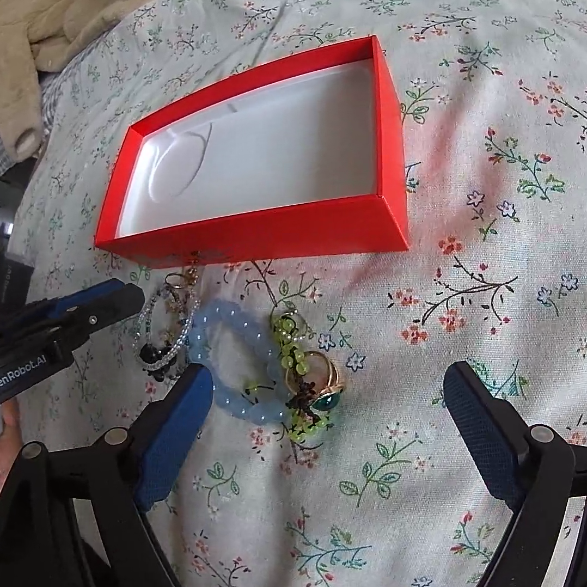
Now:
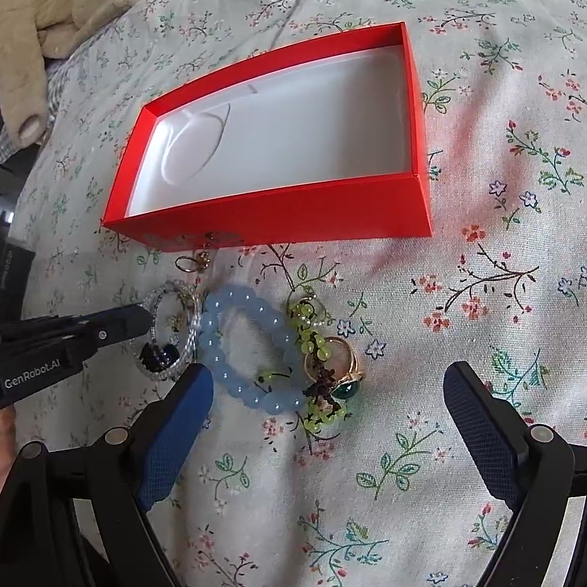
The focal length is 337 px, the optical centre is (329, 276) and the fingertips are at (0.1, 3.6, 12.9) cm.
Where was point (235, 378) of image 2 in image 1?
[223, 390]
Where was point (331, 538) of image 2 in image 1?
[317, 543]
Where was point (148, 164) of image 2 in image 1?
[136, 183]
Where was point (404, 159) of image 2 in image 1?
[373, 178]
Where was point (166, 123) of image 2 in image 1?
[152, 142]
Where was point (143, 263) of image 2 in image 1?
[136, 279]
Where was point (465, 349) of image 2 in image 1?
[442, 361]
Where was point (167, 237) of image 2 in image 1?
[157, 254]
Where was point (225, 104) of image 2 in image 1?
[207, 123]
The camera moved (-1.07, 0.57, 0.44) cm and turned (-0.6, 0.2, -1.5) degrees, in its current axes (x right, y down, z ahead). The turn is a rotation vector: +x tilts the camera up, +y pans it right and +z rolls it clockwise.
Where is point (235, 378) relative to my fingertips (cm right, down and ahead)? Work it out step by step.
Match in image 1: (223, 390)
Lens distortion: too large to triangulate
Depth ~ 16.6 cm
Right of the camera ~ -4.9 cm
Down from the camera ~ 5.4 cm
Offset = (right, down, depth) - fingertips = (-4.9, 5.4, 16.6) - (0.1, 3.6, 12.9) = (-5.0, 1.8, 3.7) cm
If I closed now, would that point be between the fingertips? no
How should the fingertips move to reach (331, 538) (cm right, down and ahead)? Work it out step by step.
Match in image 1: (317, 543)
Lens distortion: too large to triangulate
Depth ~ 12.4 cm
Right of the camera ~ 0.1 cm
Down from the camera ~ 12.4 cm
Offset = (right, down, depth) - fingertips = (0.1, 12.4, 12.4) - (0.1, 3.6, 12.9) = (0.0, 8.8, -0.5) cm
If I closed now, would that point be between the fingertips? no
